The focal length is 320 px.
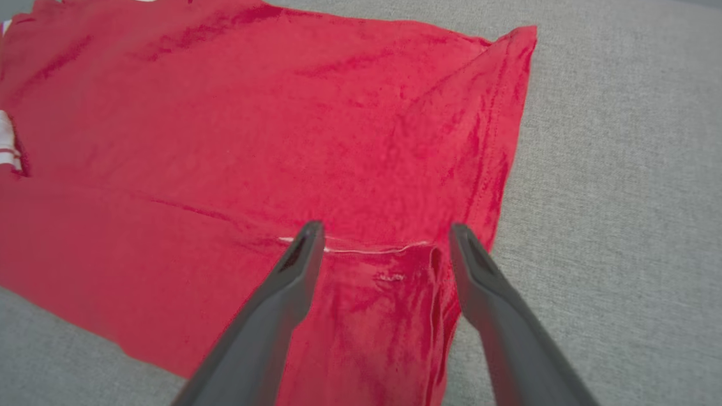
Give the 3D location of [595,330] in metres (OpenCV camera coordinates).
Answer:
(0.108, 0.059, 0.138)

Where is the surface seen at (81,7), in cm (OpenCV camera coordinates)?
(-26.2, -18.3, 28.8)

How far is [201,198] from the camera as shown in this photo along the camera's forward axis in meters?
0.186

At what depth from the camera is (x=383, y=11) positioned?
0.800 feet

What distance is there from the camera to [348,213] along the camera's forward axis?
0.170 metres

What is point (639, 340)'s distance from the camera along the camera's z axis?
13.4 centimetres

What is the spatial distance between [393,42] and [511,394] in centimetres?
22.0

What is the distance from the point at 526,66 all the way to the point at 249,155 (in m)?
0.182

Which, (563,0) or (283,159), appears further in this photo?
(563,0)

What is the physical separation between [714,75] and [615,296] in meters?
0.186

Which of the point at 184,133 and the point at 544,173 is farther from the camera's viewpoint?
the point at 184,133

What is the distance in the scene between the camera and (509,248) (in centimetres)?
15.6

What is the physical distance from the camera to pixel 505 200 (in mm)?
166

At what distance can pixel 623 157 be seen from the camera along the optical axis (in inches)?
6.70

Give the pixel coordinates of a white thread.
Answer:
(362, 251)

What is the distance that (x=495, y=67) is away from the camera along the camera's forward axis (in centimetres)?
19.1

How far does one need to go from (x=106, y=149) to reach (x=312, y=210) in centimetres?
15.1
